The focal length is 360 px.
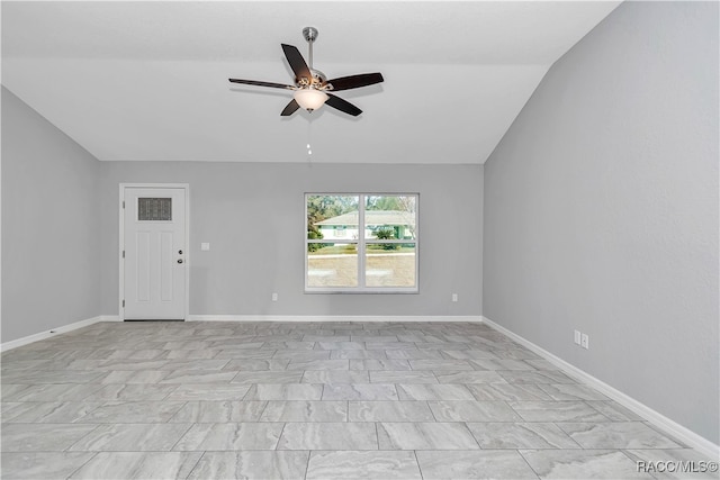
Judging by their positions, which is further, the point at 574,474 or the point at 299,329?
the point at 299,329

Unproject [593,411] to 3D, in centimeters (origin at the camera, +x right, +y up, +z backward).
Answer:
(167, -123, -257)

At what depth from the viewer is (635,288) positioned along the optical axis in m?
2.60

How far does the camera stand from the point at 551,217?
3.69 metres

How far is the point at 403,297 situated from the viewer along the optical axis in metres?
5.64

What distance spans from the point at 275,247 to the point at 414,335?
8.19 feet

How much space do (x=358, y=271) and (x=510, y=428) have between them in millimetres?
3610

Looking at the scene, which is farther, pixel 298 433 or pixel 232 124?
pixel 232 124

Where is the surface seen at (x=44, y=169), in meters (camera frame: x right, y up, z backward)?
(-3.99, 0.90, -4.53)

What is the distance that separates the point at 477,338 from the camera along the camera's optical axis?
181 inches

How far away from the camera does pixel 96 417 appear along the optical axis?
8.11 ft

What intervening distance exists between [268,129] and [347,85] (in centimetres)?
230

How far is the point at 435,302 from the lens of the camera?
222 inches

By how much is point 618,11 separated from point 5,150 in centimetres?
617

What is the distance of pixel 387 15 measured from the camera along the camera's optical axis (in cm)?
300

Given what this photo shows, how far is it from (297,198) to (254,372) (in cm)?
297

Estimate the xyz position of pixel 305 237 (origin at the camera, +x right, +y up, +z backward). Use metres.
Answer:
(-0.86, 0.04, -5.64)

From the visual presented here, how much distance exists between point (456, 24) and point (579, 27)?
107cm

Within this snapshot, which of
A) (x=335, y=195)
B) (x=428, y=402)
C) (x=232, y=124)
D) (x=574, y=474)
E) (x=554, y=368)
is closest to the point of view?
(x=574, y=474)

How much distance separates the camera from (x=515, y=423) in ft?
7.89

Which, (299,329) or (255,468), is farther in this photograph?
(299,329)

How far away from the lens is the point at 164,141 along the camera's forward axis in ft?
16.7

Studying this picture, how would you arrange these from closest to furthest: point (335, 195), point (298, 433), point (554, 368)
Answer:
1. point (298, 433)
2. point (554, 368)
3. point (335, 195)
